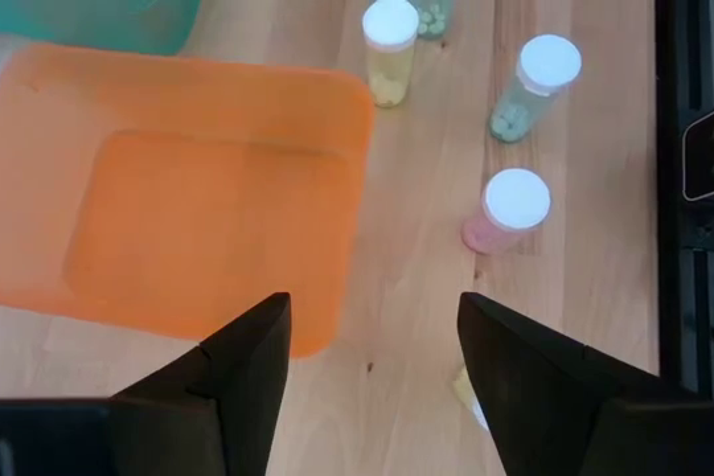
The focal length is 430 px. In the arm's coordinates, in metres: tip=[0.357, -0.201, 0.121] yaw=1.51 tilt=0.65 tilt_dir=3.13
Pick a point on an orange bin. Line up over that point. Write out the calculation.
Orange bin: pixel (158, 198)
Spot straight below the gripper: (362, 347)
Error right in the image ≈ -0.122 m
Error up in the image ≈ 0.089 m
Image right, in the arm's axes = (cos(yaw), sin(yaw)) = (cos(1.51), sin(1.51)) = (0.061, 0.998)
Image up, in the arm's axes = (-sin(yaw), cos(yaw)) = (-0.998, 0.061)
Move = error right × image right + error up × image up = -0.122 × (0.061, 0.998) + 0.089 × (-0.998, 0.061) = (-0.096, -0.116) m
New position = tip + move = (0.357, -0.201) + (-0.096, -0.116) = (0.261, -0.317) m
Distance to move = √((-0.096)² + (-0.116)²) = 0.151 m
Already lined up (within 0.02 m)? 0.151 ≥ 0.02, so no
